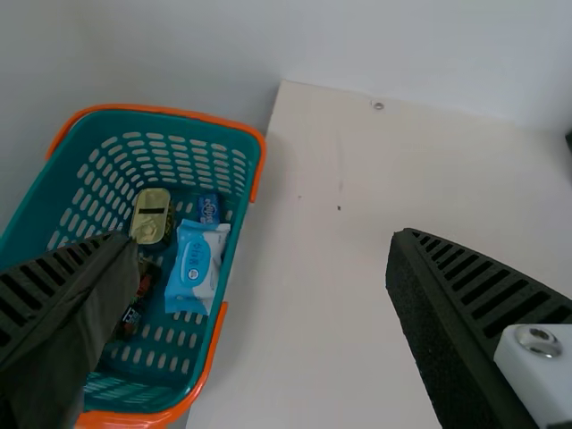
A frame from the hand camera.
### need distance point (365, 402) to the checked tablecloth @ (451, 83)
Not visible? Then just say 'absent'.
absent

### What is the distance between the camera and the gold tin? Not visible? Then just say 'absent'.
0.573 metres

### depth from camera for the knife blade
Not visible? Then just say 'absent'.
absent

